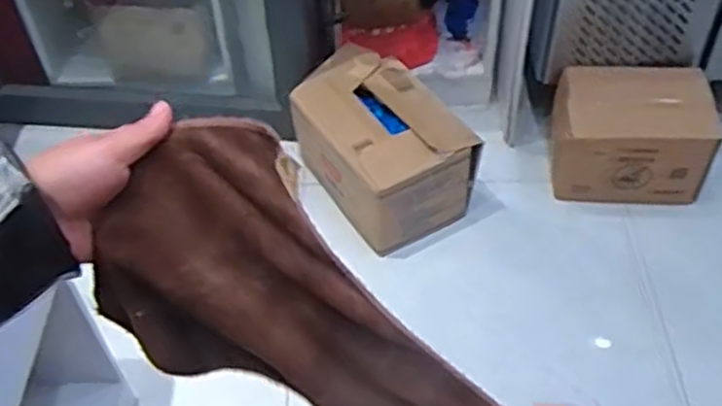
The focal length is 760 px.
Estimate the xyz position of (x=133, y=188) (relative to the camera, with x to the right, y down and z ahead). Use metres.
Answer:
(-0.136, -0.008, 0.454)

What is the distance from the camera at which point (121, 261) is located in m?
0.463

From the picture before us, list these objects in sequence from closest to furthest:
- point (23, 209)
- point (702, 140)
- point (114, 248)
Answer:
1. point (23, 209)
2. point (114, 248)
3. point (702, 140)

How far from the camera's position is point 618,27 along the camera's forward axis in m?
1.784

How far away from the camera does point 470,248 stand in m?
1.784

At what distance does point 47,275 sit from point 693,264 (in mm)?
1651

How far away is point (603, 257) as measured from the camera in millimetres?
1769

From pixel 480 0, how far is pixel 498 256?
0.674 metres

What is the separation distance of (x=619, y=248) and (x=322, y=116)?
76.4cm

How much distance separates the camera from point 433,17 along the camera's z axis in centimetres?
196.0

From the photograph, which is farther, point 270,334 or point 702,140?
point 702,140

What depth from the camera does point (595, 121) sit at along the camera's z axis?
1735mm

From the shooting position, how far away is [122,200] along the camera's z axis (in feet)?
1.488

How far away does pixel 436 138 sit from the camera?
1698mm

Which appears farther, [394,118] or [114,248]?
[394,118]

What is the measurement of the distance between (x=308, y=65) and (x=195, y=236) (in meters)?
1.472

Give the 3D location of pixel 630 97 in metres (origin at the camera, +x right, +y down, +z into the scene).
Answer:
(0.628, -0.246, 1.770)

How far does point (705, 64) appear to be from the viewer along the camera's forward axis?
1.863 metres

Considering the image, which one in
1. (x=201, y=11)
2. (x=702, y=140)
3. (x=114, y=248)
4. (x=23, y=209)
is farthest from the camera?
(x=201, y=11)

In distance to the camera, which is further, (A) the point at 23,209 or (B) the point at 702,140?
(B) the point at 702,140

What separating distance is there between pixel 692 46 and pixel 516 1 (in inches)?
16.94

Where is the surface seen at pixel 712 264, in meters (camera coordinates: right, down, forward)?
(0.821, 0.144, 1.770)

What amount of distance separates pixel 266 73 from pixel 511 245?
2.430ft
